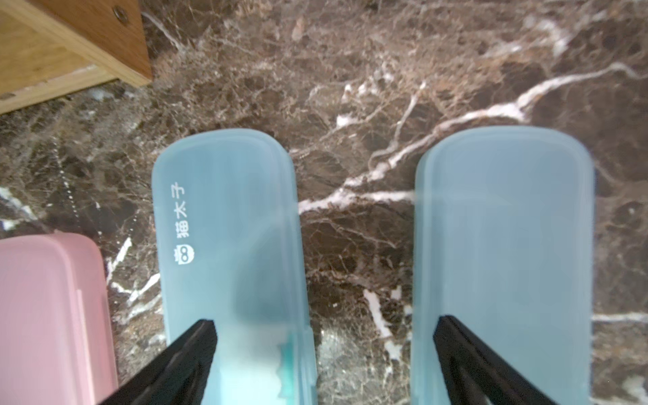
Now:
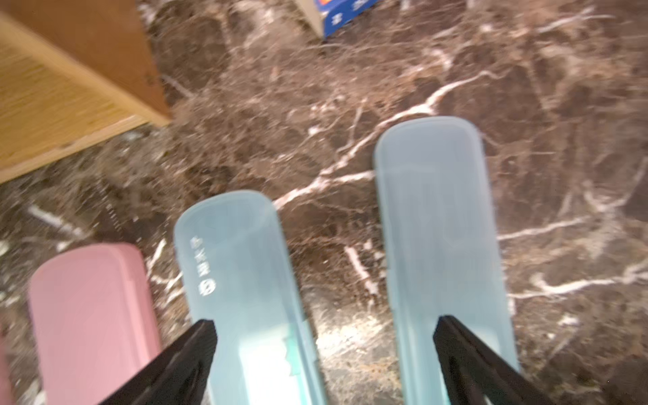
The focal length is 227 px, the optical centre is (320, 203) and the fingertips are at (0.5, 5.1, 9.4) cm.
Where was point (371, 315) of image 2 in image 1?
[386, 386]
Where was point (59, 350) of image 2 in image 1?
out of view
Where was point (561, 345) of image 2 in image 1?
out of view
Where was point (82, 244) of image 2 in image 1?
[29, 227]
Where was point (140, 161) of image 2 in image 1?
[109, 130]
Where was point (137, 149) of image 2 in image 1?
[106, 113]
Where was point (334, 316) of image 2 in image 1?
[337, 378]
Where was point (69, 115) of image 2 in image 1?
[11, 53]
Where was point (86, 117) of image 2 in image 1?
[31, 60]
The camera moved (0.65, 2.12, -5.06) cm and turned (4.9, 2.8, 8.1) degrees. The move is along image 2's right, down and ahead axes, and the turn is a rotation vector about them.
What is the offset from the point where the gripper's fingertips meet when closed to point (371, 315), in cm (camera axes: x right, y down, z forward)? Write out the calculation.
In image 1: (386, 386)
Lens distortion: small
With the camera's turn undone = (386, 386) rotated by (-4.9, -2.8, -8.1) degrees = (406, 406)
Shift in y = 406 − 315 = 91 px
Pixels from centre = 406 − 203 = 203 px
Depth = (focal length × move down − pixels from centre × move ahead) ÷ shift = (227 × 2.12 − 203 × (-5.06)) ÷ 91 = (481.24 − (-1027.18)) ÷ 91 = 1508.42 ÷ 91 = 16.6 cm
Right of the camera ≈ 3.7 cm
Down from the camera ≈ 7.6 cm
From the fingertips = (right, down, depth) − fingertips = (3.7, 7.6, 16.6) − (0.5, 5.1, 9.4) = (3.2, 2.5, 7.2) cm
Between the fingers? no
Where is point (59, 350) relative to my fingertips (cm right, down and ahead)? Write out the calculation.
In image 1: out of view, so can't triangulate
Depth by eye ≈ 15.9 cm
Right of the camera ≈ -18.4 cm
Down from the camera ≈ 9.7 cm
From the fingertips = (right, down, depth) − fingertips = (-18.4, 9.7, 15.9) − (0.5, 5.1, 9.4) = (-18.9, 4.6, 6.5) cm
Between the fingers? no
